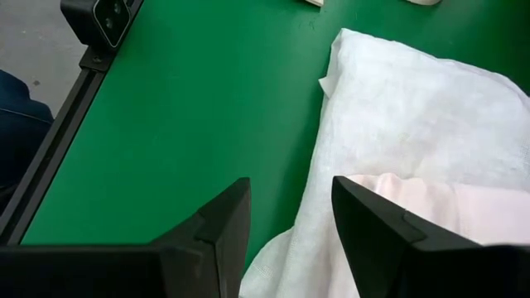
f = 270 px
Question: Move the jaws to point at the white cloth at (426,118): how far each way (inches)? Return JSON. Count right and down as positive.
Answer: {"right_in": 5.1, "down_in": 0.0}

Question: How far ahead of your fingertips is the white cloth at (426,118), counting only the way the gripper faces (inches)? Return JSON.
Answer: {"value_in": 5.0}

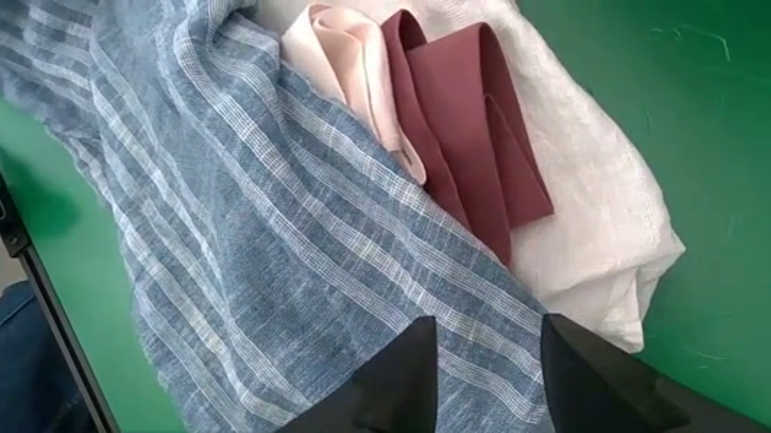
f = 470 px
Question: How far ahead of your fingertips is the striped cloth at (292,248), counting only the way the gripper faces (inches)? Return JSON.
Answer: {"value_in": 3.3}

